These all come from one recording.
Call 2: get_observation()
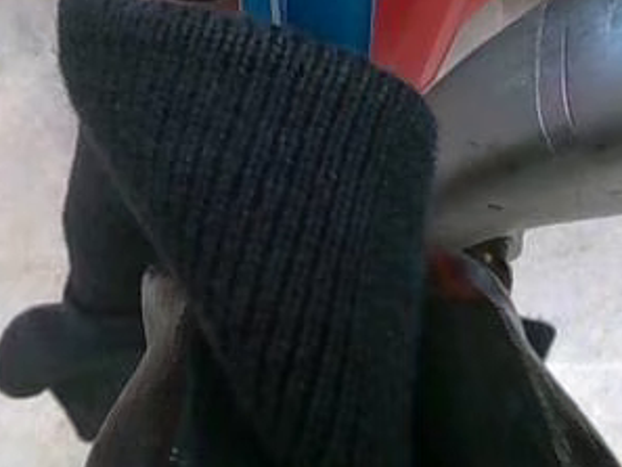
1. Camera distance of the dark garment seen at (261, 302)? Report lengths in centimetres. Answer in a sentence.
The camera is 5.9 cm from the dark garment seen at (261, 302).
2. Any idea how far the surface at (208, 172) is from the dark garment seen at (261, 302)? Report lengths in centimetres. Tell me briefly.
Just about 1.0 cm.
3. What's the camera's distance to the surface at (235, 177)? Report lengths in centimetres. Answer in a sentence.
The surface at (235, 177) sits about 6.1 cm away.
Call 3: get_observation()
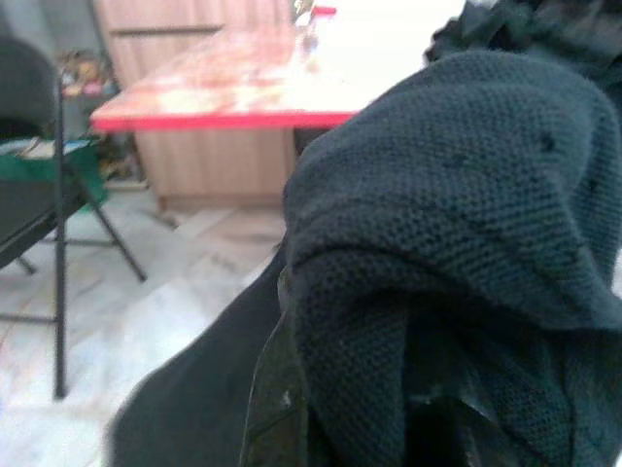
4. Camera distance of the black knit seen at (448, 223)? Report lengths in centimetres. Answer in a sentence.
The black knit seen at (448, 223) sits about 5.3 cm away.
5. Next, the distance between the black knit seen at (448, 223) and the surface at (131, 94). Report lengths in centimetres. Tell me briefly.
59.6 cm or so.
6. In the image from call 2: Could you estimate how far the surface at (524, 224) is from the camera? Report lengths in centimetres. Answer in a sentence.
It's about 39.8 cm away.
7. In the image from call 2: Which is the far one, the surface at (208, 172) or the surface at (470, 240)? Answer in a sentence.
The surface at (470, 240) sits farther back.
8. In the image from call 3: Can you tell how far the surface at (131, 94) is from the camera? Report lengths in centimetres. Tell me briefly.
Maybe 54.8 cm.
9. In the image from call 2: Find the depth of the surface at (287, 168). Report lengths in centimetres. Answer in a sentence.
That's 6.1 cm.
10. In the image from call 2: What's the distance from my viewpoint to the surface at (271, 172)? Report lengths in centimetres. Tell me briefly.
Roughly 6.1 cm.
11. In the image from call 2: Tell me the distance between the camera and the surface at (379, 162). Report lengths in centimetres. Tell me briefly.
Roughly 6.4 cm from the viewpoint.
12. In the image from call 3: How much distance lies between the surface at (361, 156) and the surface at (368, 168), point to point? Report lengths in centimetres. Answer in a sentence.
I get 0.3 cm.
